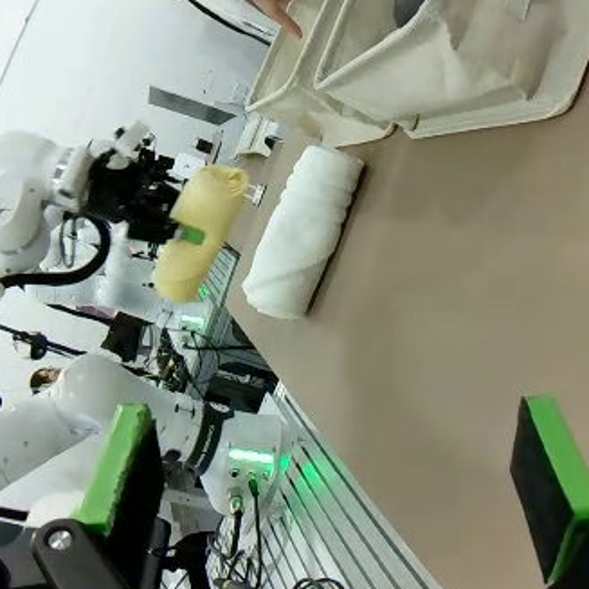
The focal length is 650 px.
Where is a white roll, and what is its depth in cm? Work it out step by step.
Location: (301, 231)
Edge pixels: (265, 314), (339, 152)
Size in pixels = √((339 - 265)² + (314 - 152)²) = 178 px
Real size ≈ 20.9 cm
Depth = focal length · real size / size in pixels = 650 · 20.9 / 178 = 76.3 cm
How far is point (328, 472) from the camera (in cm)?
91.7
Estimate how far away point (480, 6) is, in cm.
40.5
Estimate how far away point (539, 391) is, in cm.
36.8
